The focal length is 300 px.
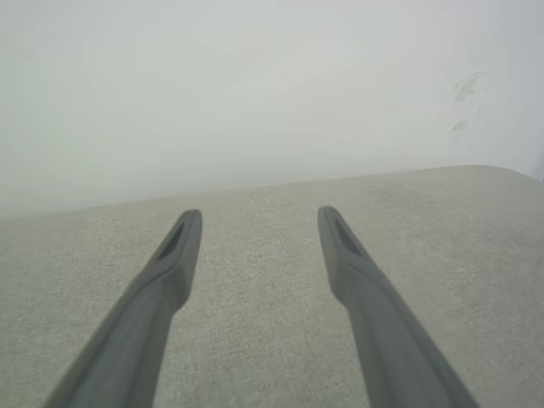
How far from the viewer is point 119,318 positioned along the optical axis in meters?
0.07

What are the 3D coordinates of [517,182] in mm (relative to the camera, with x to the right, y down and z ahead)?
(411, -36, 475)

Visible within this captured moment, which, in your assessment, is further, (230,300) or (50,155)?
(50,155)

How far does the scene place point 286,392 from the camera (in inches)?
7.13

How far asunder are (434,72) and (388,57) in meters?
0.13

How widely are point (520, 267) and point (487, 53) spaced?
57.6 cm

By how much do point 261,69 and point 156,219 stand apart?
12.45 inches

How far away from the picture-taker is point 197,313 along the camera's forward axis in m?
0.22

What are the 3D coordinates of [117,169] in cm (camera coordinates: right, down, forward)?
(-26.7, -6.0, 50.3)

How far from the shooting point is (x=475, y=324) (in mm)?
226

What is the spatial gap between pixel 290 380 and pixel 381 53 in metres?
0.58

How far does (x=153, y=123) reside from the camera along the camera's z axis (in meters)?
0.48

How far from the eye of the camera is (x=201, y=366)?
7.53 inches

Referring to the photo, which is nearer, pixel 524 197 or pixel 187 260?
pixel 187 260

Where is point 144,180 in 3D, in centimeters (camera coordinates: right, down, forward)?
(-22.9, -4.2, 52.8)

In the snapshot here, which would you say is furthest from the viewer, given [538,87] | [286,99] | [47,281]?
[538,87]

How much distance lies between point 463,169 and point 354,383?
1.540ft

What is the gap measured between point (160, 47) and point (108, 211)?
25.9 centimetres

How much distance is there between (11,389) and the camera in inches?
6.77

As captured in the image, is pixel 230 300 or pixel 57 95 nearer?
pixel 230 300

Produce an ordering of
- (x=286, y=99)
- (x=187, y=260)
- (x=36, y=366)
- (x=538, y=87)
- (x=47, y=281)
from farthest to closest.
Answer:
(x=538, y=87) → (x=286, y=99) → (x=47, y=281) → (x=36, y=366) → (x=187, y=260)

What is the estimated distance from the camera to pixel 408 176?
0.47 m

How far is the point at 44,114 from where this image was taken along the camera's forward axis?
1.405 feet
